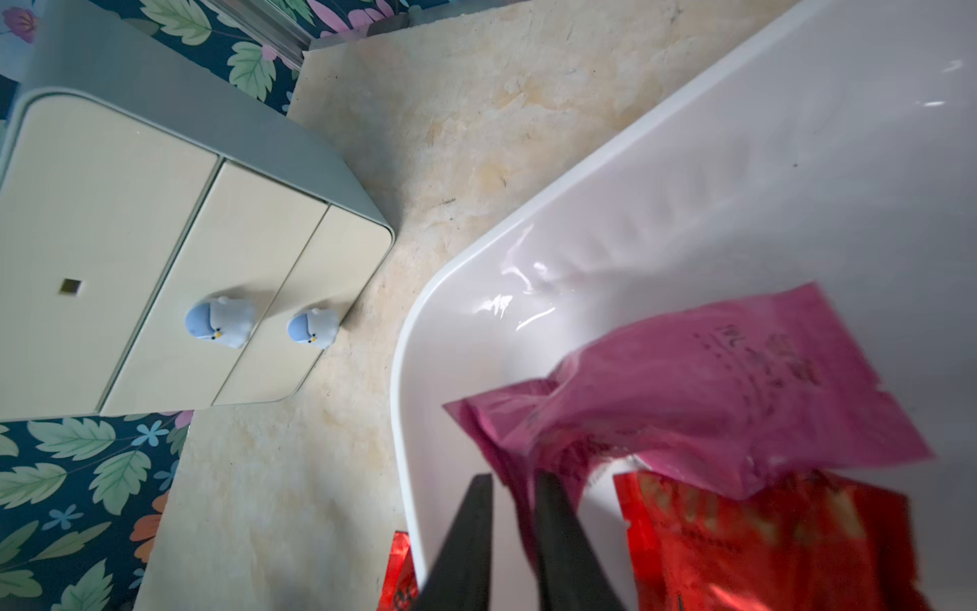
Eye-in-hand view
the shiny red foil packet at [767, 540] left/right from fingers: Right by 8 cm.
